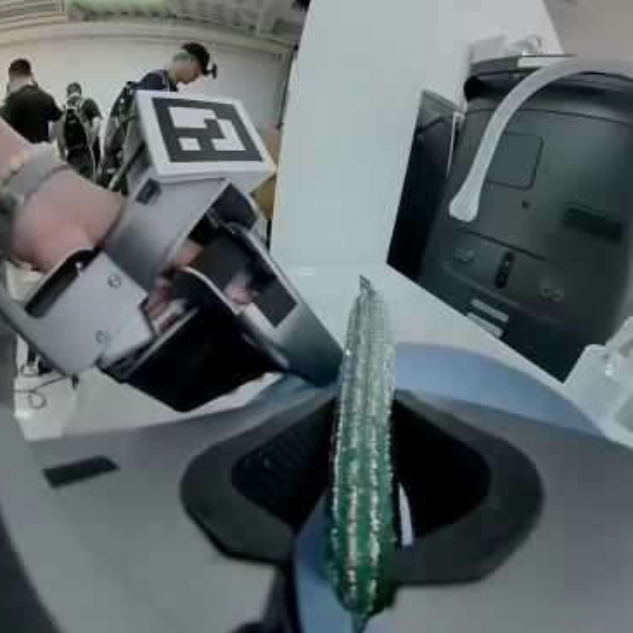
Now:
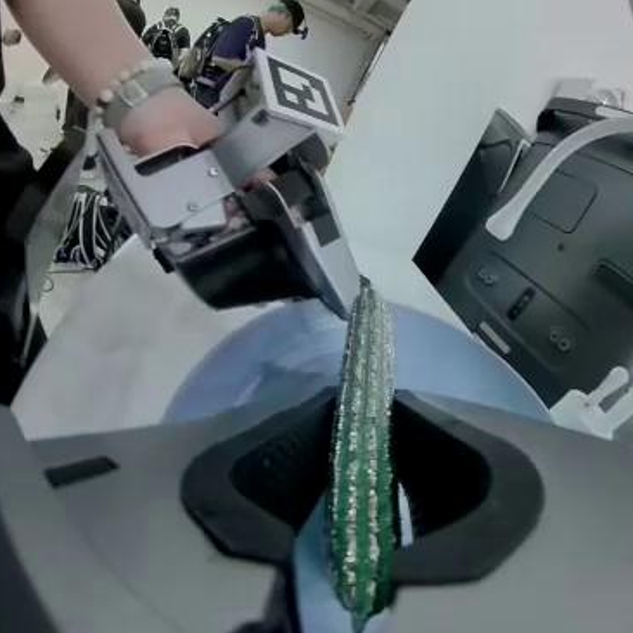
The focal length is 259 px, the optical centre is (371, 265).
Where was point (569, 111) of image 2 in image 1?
[492, 72]
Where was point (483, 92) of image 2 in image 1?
[404, 79]
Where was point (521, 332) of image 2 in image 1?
[513, 297]
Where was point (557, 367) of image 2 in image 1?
[558, 319]
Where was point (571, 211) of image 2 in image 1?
[523, 168]
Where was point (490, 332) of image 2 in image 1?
[482, 306]
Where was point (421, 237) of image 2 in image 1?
[388, 239]
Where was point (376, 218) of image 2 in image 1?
[338, 234]
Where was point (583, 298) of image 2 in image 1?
[561, 245]
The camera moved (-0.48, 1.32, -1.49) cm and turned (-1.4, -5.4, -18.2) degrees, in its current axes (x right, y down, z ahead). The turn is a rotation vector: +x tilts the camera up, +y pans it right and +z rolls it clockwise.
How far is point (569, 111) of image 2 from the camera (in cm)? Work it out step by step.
Same point in image 1: (492, 72)
Lens distortion: too large to triangulate
Depth by eye ≈ 45.0 cm
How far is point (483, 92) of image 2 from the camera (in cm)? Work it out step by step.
Same point in image 1: (404, 79)
Lens distortion: too large to triangulate
Depth by eye ≈ 48.6 cm
